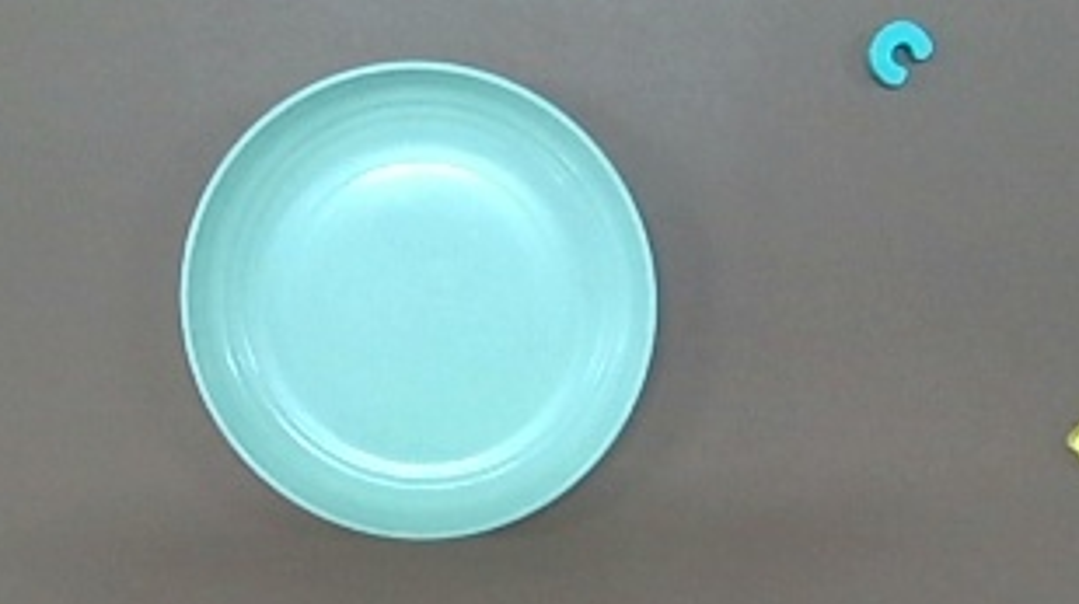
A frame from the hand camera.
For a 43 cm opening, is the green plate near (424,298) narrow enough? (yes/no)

Yes.

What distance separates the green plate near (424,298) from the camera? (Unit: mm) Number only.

579

